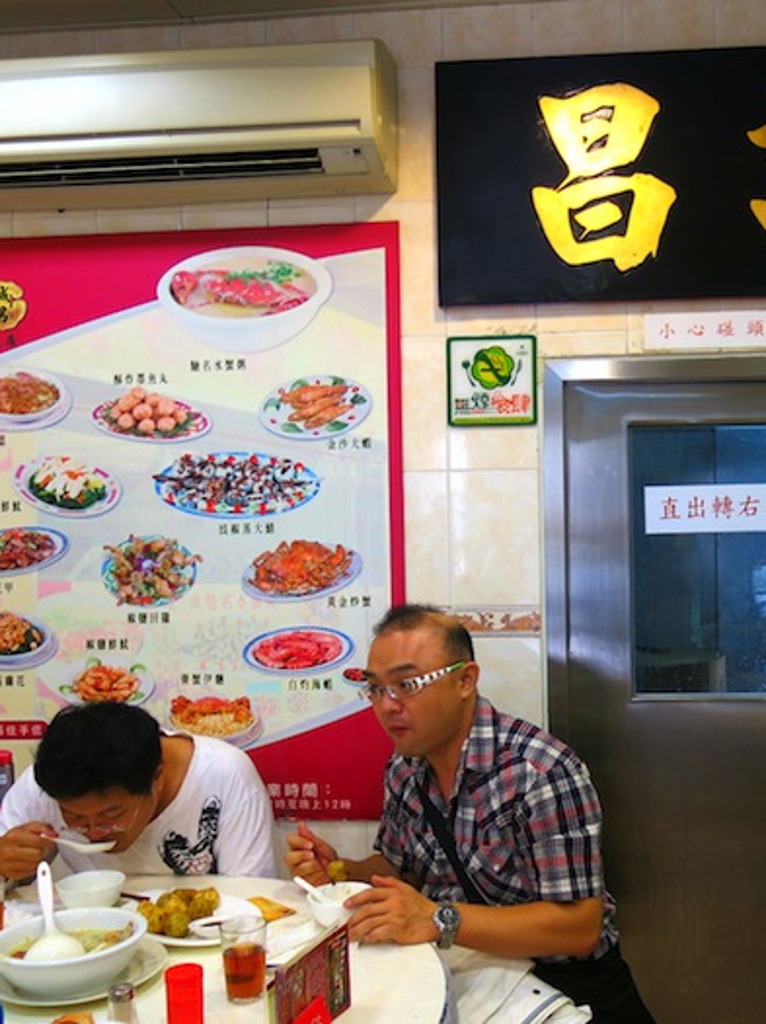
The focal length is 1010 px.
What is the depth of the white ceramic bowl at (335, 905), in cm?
186.1
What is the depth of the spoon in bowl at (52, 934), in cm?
162.0
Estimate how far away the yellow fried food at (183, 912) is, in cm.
182.7
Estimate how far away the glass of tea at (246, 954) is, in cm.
159.3
